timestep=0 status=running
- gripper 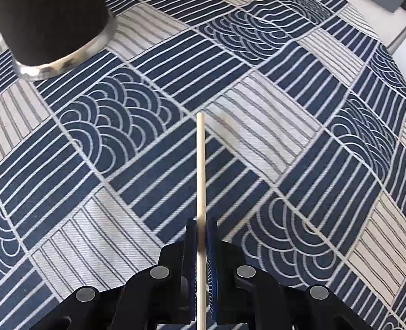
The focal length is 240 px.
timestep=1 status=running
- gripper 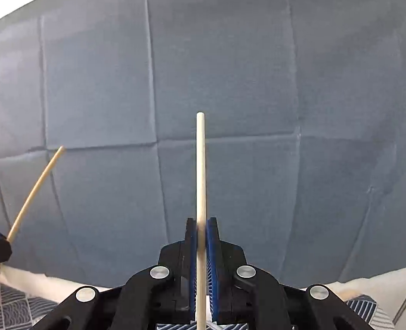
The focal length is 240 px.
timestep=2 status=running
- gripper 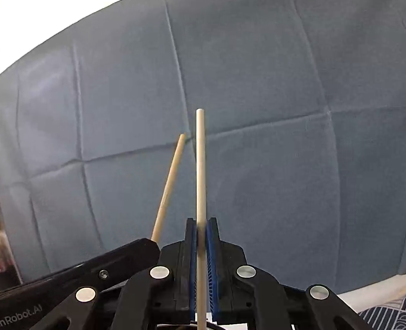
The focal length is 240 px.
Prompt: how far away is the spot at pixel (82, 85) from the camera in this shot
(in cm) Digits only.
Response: 38.8

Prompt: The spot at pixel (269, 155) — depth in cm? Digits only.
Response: 33.1

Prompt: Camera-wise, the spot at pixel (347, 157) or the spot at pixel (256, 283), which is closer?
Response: spot at pixel (256, 283)

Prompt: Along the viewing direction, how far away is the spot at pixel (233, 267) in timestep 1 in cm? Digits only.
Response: 8.5

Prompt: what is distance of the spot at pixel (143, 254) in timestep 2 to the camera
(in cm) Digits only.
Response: 13.0

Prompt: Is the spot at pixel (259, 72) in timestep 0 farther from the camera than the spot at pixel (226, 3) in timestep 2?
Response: nope

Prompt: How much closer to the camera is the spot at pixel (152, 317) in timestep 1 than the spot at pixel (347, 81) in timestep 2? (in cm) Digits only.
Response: 23.6

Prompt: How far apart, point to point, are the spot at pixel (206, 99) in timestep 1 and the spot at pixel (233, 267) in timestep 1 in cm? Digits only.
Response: 27.5

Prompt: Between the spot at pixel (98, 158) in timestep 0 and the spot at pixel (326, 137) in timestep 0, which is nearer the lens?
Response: spot at pixel (98, 158) in timestep 0

